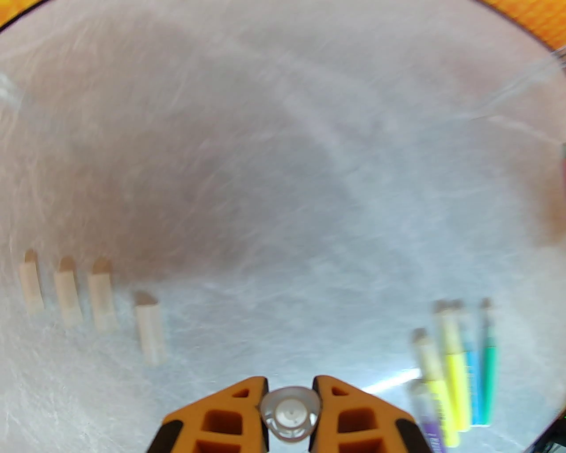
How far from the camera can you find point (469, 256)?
0.205 metres

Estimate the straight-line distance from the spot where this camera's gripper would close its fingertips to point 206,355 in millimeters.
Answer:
93

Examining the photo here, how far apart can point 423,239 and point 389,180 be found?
0.049 m

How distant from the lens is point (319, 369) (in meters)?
0.181

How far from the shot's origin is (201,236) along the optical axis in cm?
17.5

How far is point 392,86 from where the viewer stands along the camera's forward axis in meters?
0.204

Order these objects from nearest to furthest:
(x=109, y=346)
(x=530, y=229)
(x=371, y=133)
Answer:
(x=109, y=346), (x=371, y=133), (x=530, y=229)

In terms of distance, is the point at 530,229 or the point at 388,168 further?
the point at 530,229

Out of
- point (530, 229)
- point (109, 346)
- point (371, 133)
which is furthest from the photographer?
point (530, 229)

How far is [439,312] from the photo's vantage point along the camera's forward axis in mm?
197

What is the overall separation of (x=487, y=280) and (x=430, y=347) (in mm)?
83

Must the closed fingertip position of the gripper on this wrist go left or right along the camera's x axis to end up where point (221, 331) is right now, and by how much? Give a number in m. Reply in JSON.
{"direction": "left", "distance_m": 0.032}

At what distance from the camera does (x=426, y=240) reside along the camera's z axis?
0.199 metres

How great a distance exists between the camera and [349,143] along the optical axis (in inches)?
7.62

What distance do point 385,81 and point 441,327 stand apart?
19.8 centimetres

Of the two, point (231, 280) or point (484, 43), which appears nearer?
point (231, 280)

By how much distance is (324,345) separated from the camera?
183 millimetres

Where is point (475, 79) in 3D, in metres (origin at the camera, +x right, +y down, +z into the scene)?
(0.205, -0.168, 0.224)

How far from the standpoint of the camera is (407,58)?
0.686 ft

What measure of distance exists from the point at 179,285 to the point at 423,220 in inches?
6.80

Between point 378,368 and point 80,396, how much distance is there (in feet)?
0.725

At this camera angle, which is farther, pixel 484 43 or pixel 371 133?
pixel 484 43

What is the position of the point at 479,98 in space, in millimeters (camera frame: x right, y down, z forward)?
(201, -142, 222)

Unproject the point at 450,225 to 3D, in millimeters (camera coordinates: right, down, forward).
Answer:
(131, -10, 203)

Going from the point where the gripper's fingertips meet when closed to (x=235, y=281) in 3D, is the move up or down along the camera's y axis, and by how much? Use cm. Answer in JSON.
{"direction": "up", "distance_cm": 2.0}

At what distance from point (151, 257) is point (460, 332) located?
0.232 metres

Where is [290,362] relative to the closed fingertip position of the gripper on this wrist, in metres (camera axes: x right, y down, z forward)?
(0.011, 0.033, 0.087)
